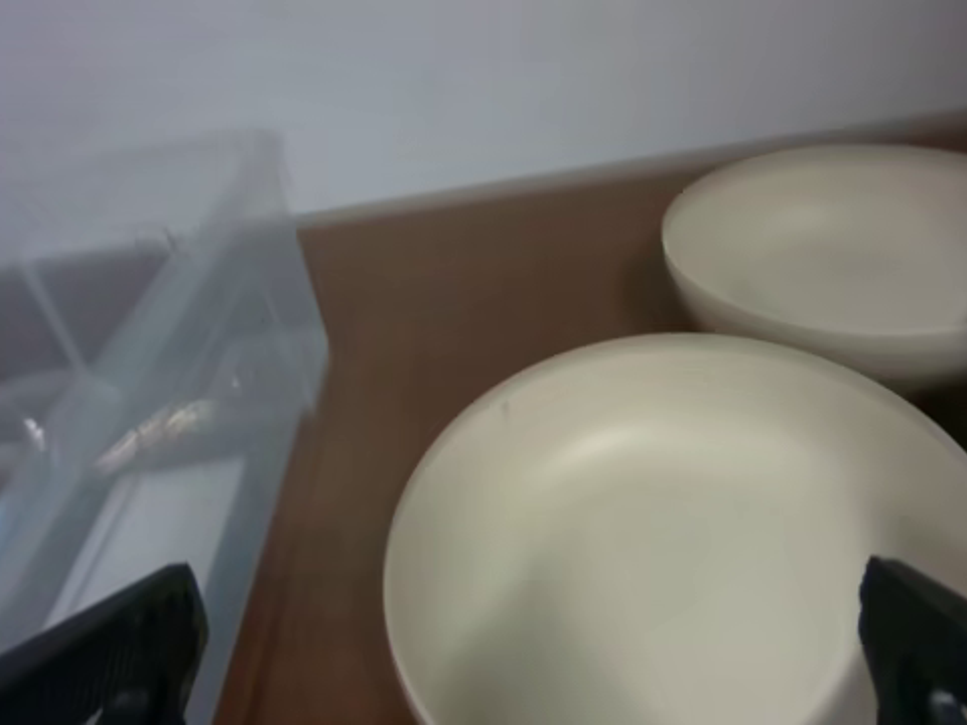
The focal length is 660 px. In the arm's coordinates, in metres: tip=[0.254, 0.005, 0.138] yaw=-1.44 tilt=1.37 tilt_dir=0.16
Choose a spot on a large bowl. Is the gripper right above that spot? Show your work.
Large bowl: at (895, 258)
Going straight down, the gripper lands: below the image
Offset right in the image: about 0.212 m
Offset up in the image: about 0.305 m
Image right, in the arm's axes = (cos(yaw), sin(yaw)) = (cos(-1.44), sin(-1.44)) = (0.130, -0.991)
Image up, in the arm's axes = (-sin(yaw), cos(yaw)) = (0.991, 0.130)
Move = offset right * image right + offset up * image up = 0.212 * (0.130, -0.991) + 0.305 * (0.991, 0.130) = (0.330, -0.170) m
Target = tip + move = (0.254, 0.005) + (0.330, -0.170) = (0.584, -0.165) m
Length of the move = sqrt(0.330^2 + (-0.170)^2) = 0.371 m
Lined up (within 0.02 m)? 0.371 >= 0.02, so no
